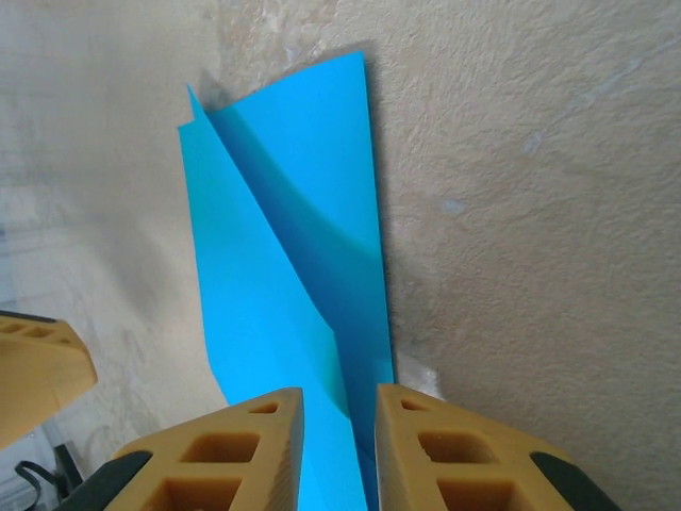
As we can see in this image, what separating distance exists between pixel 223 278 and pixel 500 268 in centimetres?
10.4

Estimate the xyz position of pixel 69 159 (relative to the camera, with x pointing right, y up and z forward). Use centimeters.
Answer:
(-17.5, 6.1, 27.1)

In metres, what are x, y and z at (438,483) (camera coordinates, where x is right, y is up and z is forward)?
(0.014, -0.032, 0.057)

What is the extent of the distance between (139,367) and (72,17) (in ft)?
0.640

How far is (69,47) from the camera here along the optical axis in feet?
0.763

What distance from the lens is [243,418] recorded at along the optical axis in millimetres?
75

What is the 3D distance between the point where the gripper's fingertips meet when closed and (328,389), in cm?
2.7

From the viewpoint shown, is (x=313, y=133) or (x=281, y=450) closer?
(x=281, y=450)

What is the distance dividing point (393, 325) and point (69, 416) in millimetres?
473

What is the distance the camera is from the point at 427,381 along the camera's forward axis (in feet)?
0.324

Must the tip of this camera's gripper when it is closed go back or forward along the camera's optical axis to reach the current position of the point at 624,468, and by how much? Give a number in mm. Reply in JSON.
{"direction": "back", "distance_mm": 22}

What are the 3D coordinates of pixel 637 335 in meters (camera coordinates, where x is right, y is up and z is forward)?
(0.048, -0.013, 0.067)

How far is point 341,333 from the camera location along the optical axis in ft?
0.371

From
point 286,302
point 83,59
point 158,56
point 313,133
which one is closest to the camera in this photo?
point 313,133

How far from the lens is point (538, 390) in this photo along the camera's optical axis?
8.0 cm

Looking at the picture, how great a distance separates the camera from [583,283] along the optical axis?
0.234 ft

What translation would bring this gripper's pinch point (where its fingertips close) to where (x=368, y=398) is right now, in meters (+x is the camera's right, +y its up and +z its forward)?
(0.007, -0.005, 0.017)

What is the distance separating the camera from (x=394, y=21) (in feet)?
0.288

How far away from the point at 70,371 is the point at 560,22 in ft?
0.645

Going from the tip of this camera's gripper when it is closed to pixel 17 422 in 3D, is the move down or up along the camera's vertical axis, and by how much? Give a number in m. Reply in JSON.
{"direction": "down", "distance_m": 0.036}

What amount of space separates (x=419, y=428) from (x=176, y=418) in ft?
0.608

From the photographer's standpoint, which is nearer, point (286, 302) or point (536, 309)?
point (536, 309)

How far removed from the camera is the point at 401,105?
0.090m

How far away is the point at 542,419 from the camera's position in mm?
81

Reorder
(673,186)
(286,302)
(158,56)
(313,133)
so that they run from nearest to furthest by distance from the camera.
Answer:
(673,186) → (313,133) → (286,302) → (158,56)

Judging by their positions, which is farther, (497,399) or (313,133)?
(313,133)

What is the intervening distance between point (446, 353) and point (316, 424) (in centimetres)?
5.5
